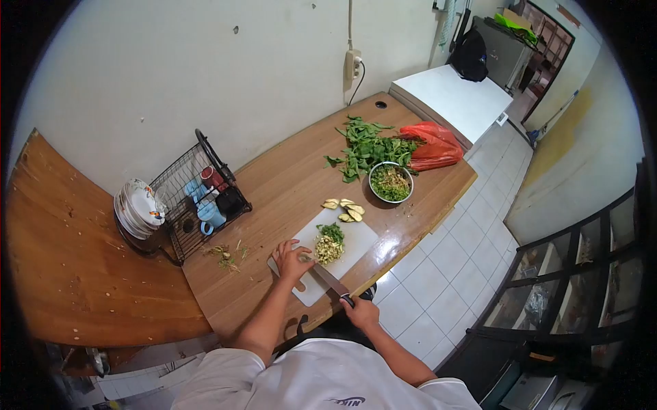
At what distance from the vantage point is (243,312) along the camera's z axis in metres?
0.661

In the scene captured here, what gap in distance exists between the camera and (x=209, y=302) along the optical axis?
2.215 ft

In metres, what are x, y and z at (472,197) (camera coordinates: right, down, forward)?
(1.309, -0.120, 1.576)

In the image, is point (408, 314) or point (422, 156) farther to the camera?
point (408, 314)

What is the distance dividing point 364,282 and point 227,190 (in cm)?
59.0

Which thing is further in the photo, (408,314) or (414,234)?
(408,314)

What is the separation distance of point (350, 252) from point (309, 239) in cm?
15.7

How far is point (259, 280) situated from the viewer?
0.720 meters

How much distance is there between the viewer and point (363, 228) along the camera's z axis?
30.83 inches

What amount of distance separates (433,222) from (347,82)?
2.508 feet

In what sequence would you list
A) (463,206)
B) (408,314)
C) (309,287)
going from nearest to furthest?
(309,287) → (408,314) → (463,206)

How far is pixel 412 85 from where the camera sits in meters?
0.970

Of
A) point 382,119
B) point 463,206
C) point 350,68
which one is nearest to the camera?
point 350,68

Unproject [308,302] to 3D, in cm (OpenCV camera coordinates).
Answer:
(-7.0, 32.5, 69.0)

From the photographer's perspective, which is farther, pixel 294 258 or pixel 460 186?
pixel 460 186

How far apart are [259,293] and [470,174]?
1088mm

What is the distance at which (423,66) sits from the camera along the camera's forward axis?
3.573 feet

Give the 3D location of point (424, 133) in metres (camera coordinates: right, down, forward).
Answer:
(0.405, -0.322, 0.776)

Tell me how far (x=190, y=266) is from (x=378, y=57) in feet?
4.577

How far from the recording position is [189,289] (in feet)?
2.169

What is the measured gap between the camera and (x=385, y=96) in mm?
1080

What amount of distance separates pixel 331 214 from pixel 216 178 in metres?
0.474

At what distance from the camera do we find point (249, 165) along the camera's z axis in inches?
35.53
